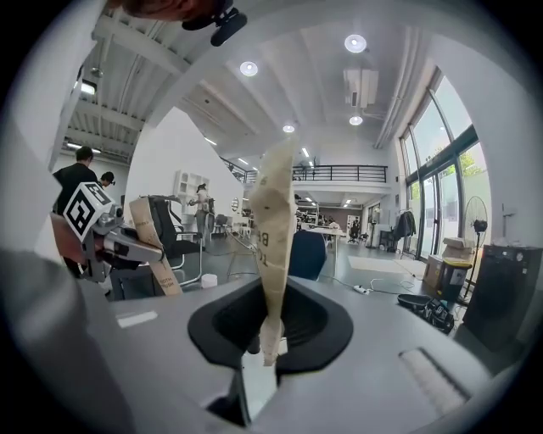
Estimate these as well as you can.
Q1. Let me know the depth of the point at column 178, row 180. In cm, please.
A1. 283.2

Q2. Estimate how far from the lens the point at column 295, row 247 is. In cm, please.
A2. 120.8

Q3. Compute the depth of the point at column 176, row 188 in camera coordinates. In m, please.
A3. 2.838

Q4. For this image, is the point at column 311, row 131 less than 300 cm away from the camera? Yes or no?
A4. no

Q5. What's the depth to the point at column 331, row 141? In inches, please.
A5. 219.5

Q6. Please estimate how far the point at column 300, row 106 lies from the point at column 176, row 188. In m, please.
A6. 5.805

